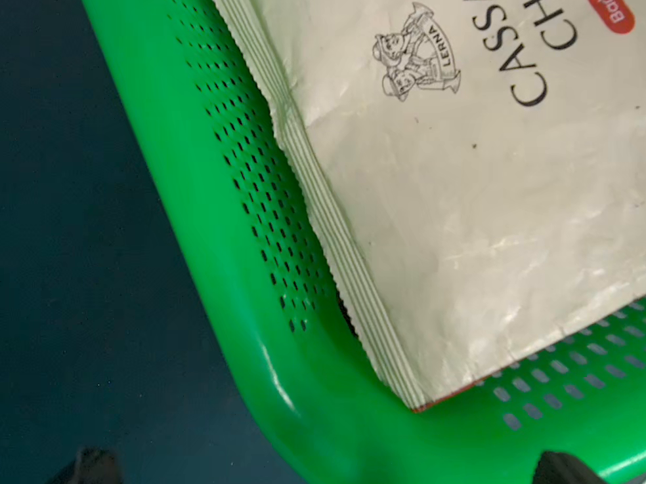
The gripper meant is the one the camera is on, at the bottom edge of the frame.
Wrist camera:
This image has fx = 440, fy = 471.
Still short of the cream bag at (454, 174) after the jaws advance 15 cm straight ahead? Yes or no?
No

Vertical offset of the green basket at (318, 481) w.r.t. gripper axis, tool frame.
2.0 cm down

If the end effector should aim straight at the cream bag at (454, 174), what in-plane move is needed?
4.1 cm right; 3.8 cm up

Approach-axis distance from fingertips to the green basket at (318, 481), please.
Approx. 1.4 cm

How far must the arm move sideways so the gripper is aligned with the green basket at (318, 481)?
0.3 cm left

